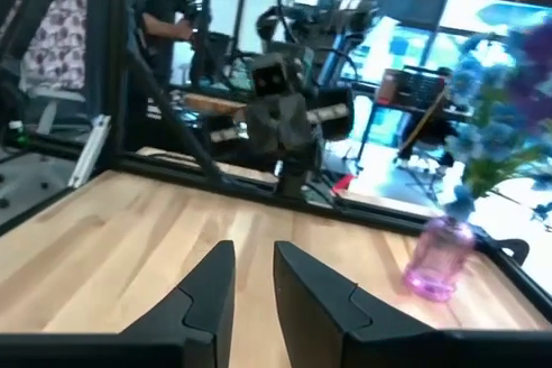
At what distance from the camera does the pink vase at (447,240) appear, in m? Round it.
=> 0.48 metres or so.
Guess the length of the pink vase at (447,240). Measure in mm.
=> I'd put the pink vase at (447,240) at 114 millimetres.
